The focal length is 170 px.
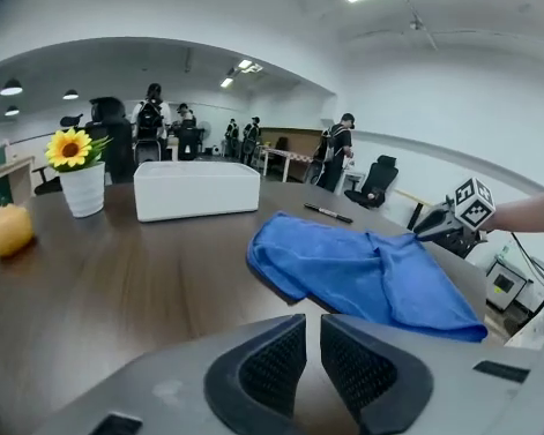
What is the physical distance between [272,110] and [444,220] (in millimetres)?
5564

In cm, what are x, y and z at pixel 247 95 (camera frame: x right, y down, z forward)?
(-94.2, -399.5, 526.2)

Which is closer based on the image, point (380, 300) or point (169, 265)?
point (380, 300)

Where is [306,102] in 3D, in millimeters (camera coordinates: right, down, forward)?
(689, -2707, 3645)

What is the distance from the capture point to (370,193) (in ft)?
7.78

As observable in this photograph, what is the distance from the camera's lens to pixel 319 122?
3419 millimetres

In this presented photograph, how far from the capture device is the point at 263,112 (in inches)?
204.17

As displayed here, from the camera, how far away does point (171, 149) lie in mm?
2644

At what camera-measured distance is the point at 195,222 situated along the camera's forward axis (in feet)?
1.13

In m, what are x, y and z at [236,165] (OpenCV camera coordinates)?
(-0.109, -0.154, 0.524)

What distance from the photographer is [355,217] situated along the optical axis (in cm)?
48.3

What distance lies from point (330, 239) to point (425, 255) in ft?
0.73

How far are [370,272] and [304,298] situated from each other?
0.390ft

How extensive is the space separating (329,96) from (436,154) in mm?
2295

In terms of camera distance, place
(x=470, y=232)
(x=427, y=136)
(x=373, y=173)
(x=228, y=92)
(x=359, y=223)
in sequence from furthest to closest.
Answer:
1. (x=228, y=92)
2. (x=373, y=173)
3. (x=427, y=136)
4. (x=359, y=223)
5. (x=470, y=232)

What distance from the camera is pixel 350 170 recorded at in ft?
8.66

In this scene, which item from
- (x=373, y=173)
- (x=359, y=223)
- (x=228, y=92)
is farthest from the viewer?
(x=228, y=92)

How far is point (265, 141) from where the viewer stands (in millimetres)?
5246

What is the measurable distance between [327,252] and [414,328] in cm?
17.6

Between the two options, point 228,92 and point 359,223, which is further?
point 228,92

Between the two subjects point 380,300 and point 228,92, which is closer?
point 380,300

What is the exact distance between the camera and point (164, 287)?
0.617 ft

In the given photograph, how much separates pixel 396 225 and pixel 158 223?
633 millimetres
